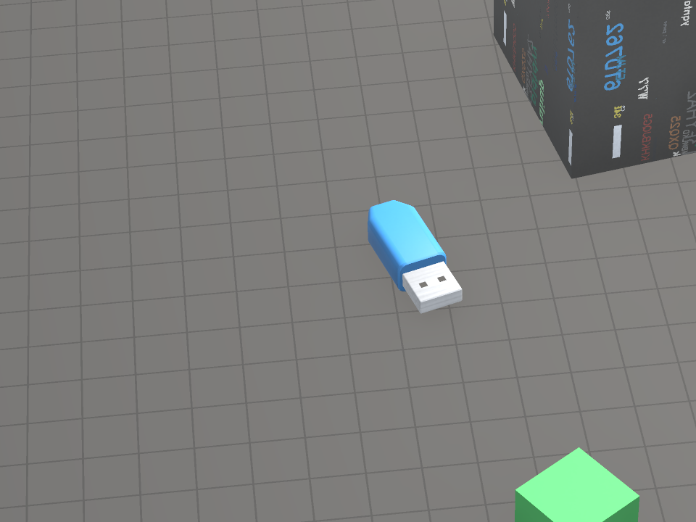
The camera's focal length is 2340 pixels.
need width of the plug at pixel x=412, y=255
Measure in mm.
15 millimeters
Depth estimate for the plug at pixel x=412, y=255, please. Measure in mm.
617 millimeters
